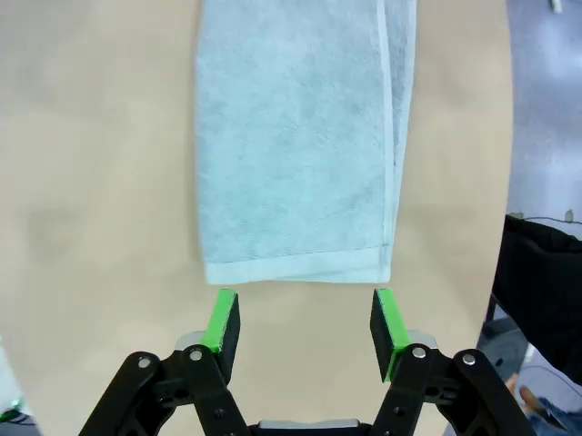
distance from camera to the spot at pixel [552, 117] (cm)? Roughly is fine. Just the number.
118
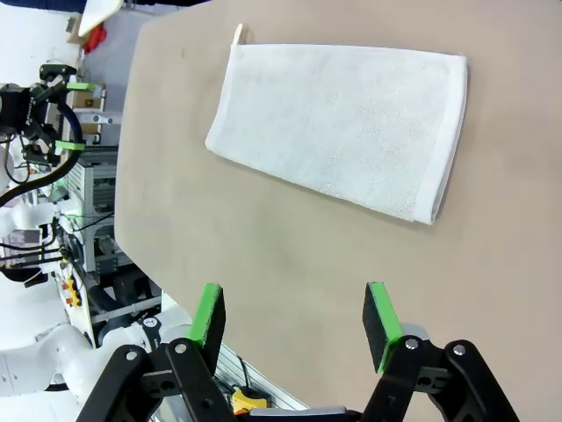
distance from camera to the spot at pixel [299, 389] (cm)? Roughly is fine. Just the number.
44
